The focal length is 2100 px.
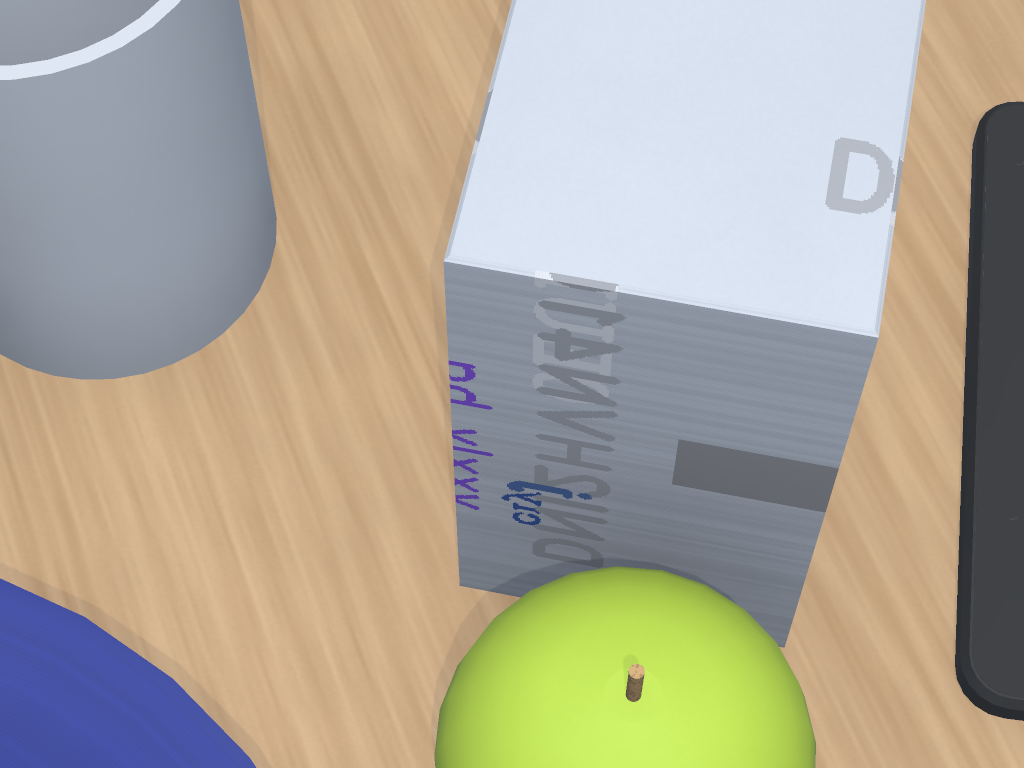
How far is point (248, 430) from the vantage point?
1.404 feet

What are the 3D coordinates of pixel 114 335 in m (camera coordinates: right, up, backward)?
(-0.079, 0.010, -0.419)

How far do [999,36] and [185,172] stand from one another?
19.7 centimetres

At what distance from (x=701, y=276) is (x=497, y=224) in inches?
1.22

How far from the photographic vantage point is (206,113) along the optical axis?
383 millimetres

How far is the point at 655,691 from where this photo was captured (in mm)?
337

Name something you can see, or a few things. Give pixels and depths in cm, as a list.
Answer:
- box (672, 286): 30.5 cm

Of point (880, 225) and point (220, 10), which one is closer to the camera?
point (880, 225)

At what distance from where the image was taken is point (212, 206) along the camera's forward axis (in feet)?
1.325

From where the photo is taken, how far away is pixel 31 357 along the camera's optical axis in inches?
16.93

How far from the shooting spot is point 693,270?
1.004 ft

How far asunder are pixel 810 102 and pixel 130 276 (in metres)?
0.146

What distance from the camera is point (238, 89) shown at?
1.293 ft

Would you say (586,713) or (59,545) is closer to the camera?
(586,713)

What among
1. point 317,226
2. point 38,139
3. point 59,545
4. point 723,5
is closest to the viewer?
point 723,5

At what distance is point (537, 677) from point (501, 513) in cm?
4.5

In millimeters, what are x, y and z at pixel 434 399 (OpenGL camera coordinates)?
(-16, -3, -432)

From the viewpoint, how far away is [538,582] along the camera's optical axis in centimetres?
40.1
